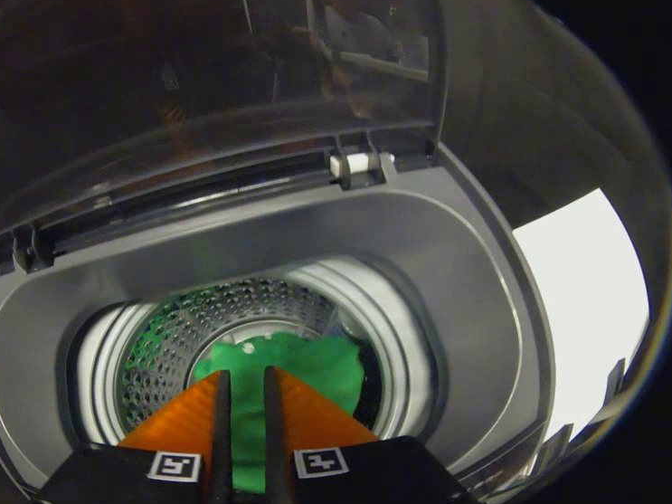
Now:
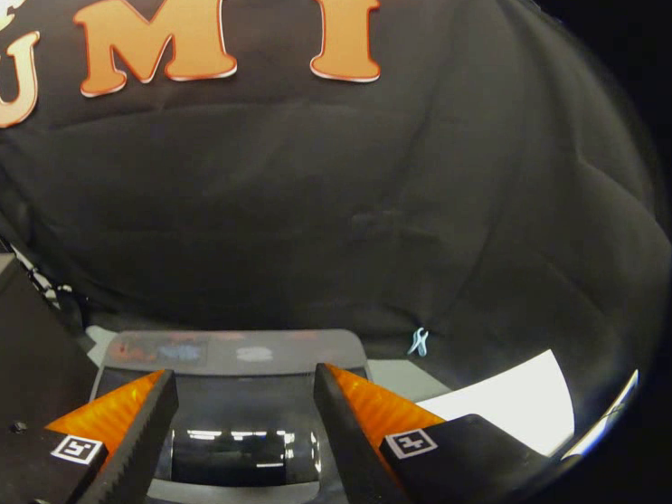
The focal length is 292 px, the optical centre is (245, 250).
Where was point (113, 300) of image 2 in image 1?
hidden
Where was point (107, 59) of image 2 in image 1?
out of view
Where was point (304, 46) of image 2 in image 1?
out of view
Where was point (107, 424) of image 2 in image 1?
on the gripper
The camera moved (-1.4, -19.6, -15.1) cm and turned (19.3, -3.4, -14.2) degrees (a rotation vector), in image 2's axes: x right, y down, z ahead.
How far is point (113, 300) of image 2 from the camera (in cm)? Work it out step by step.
In image 1: hidden, so can't triangulate
Estimated depth ~ 106.1 cm
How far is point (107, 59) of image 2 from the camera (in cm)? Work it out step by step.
In image 1: out of view, so can't triangulate
Estimated depth ~ 49.5 cm
